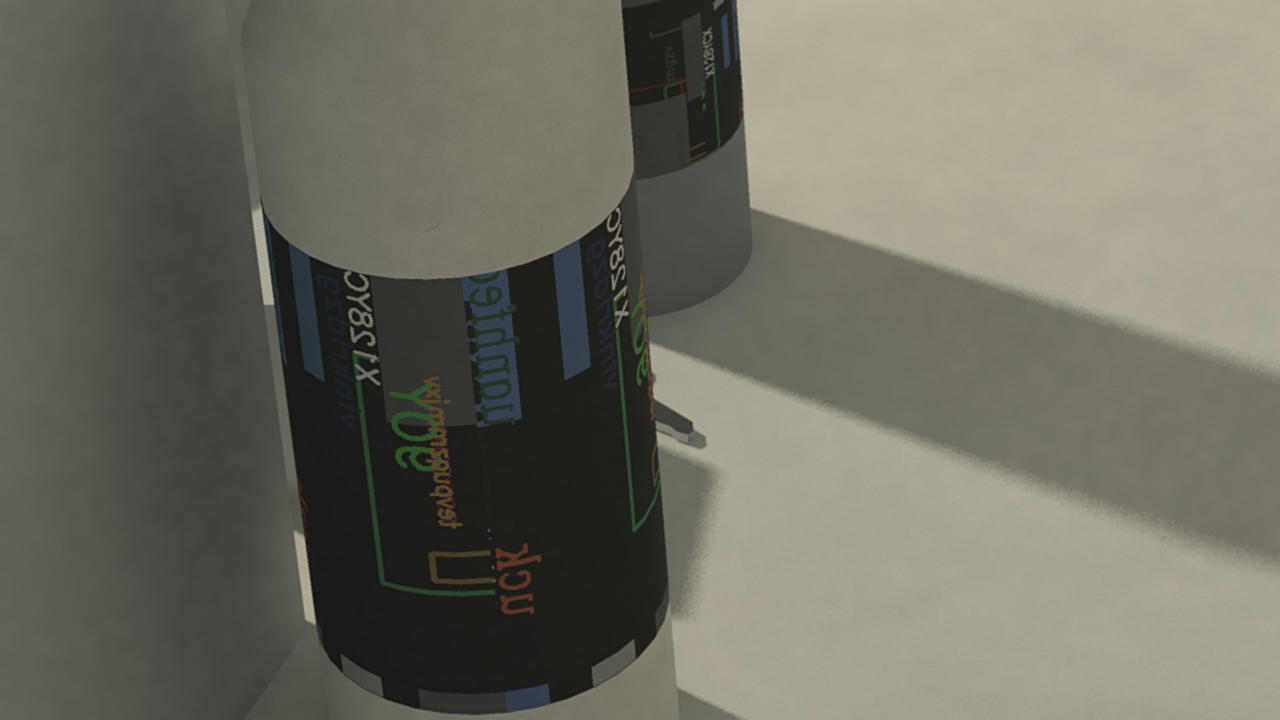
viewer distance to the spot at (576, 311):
42.0 in
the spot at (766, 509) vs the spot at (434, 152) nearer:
the spot at (434, 152)
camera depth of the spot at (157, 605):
44.5 in
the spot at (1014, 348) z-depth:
50.4 in
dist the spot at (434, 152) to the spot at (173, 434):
4.7 in
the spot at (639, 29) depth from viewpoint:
49.4 in
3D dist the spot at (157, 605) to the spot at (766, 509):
6.6 in
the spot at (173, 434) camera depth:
44.2 in
